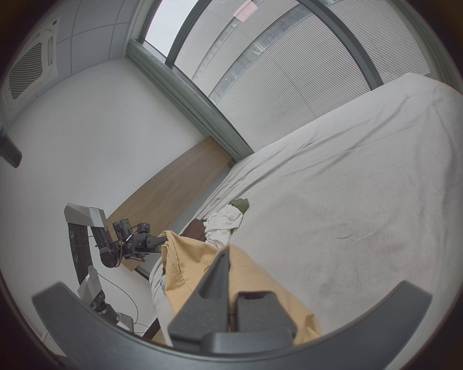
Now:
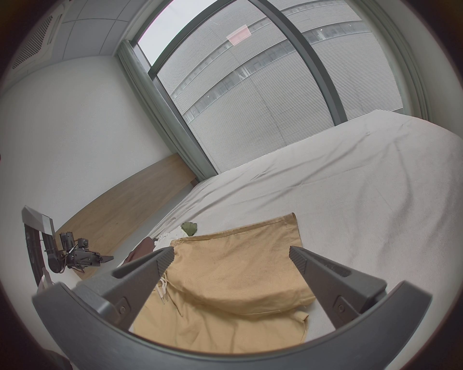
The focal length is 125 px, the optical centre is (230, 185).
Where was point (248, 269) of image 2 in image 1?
[324, 235]
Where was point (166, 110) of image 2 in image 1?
[193, 95]
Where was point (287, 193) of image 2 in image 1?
[344, 157]
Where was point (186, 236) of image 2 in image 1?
[239, 213]
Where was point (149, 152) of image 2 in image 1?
[182, 139]
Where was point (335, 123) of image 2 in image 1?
[371, 88]
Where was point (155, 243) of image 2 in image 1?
[205, 223]
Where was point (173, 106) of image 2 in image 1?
[199, 91]
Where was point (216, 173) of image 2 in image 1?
[253, 151]
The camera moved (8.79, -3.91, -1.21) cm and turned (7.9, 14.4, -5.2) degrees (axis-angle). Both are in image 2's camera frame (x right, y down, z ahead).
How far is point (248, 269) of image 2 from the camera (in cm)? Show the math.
Match in image 1: (324, 235)
Lens distortion: too large to triangulate
Depth by eye: about 25.2 cm
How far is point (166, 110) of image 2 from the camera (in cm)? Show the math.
Match in image 1: (193, 95)
Lens distortion: too large to triangulate
Depth by eye: about 114.4 cm
